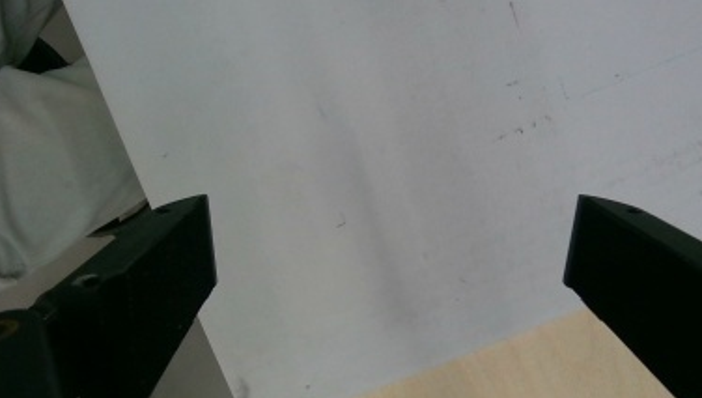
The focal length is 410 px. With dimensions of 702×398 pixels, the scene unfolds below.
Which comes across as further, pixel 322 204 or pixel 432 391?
pixel 432 391

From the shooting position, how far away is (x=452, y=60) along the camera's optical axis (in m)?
0.231

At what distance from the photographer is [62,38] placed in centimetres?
74.5

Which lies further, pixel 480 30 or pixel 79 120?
pixel 79 120

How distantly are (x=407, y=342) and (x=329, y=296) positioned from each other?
2.19 inches

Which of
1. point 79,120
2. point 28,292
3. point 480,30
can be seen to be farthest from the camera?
point 28,292

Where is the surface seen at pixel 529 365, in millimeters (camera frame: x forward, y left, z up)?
(268, -118, -110)

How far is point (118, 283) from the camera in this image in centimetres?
6.6

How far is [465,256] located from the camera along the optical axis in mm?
242

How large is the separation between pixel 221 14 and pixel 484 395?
28.8 cm

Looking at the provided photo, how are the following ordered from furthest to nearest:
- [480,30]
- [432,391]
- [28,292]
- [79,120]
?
[28,292], [79,120], [432,391], [480,30]

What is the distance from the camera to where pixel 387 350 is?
247 millimetres

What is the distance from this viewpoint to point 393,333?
24.6 cm

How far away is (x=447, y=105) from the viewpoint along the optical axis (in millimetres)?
233

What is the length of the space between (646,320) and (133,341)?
0.305 feet

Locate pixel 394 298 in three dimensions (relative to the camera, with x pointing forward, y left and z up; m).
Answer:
(0.244, -0.026, -0.059)

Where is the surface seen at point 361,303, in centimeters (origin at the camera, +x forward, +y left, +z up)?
(24.3, -0.6, -6.2)

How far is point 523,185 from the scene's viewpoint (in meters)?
0.239

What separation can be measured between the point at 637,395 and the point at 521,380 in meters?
0.080

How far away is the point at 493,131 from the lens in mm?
235

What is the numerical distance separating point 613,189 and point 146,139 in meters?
0.276

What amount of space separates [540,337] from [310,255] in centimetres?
16.1

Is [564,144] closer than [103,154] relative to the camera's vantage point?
Yes
